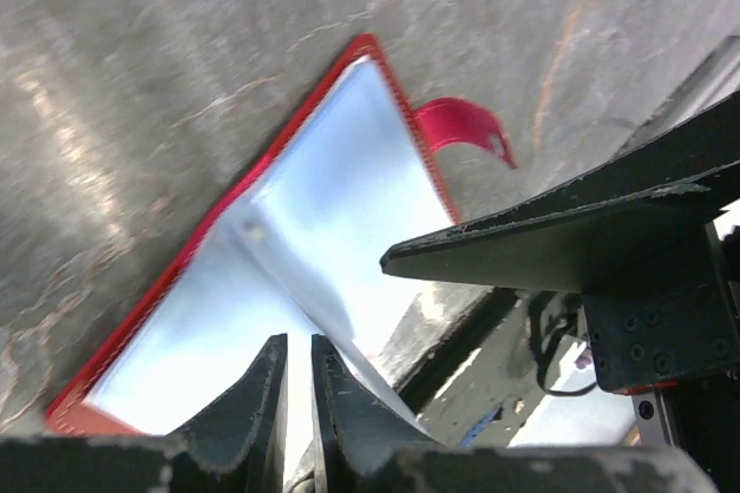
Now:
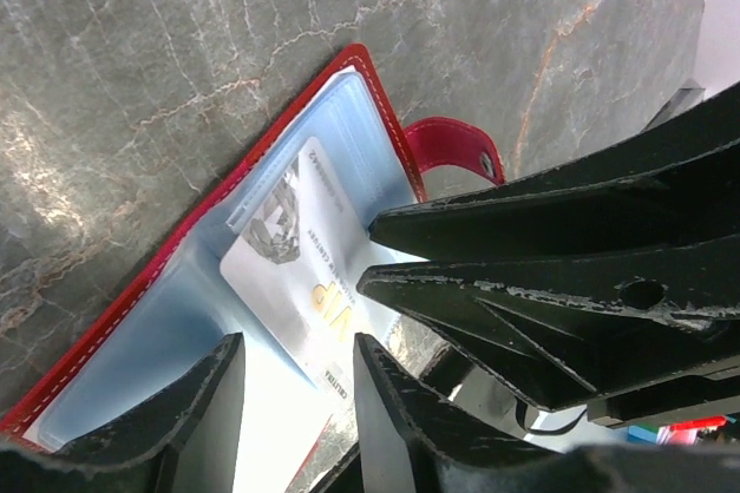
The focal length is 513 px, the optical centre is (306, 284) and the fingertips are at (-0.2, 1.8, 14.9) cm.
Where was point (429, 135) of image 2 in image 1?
[440, 115]
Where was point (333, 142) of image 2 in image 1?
[352, 127]
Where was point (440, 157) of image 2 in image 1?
[453, 135]
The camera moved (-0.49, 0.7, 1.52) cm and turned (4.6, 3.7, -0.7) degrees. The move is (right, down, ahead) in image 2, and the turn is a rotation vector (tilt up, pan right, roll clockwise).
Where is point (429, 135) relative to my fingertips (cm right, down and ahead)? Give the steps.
Match in image 1: (440, 115)
Lens distortion: small
With the camera's turn undone = (440, 115) rotated by (-4.6, -3.7, 0.7) degrees = (404, 163)
Disparity in y = 163 - 135 = 28 px
Pixels from centre = 163 - 284 = -121 px
Depth = (focal length * move down - pixels from centre * move ahead) / disparity = (513 * 0.7 - (-121) * 1.52) / 28 = (359.1 - (-183.92)) / 28 = 543.02 / 28 = 19.4 cm
Right of the camera = (x - centre x) * depth / focal length = (429 - 306) * 19.4 / 513 = 4.7 cm
Down from the camera = (y - centre y) * depth / focal length = (135 - 284) * 19.4 / 513 = -5.6 cm
From the fingertips = (right, down, depth) - fingertips = (4.7, -5.6, 19.4) - (-0.2, 1.8, 14.9) = (4.9, -7.4, 4.5) cm
Between the fingers? no
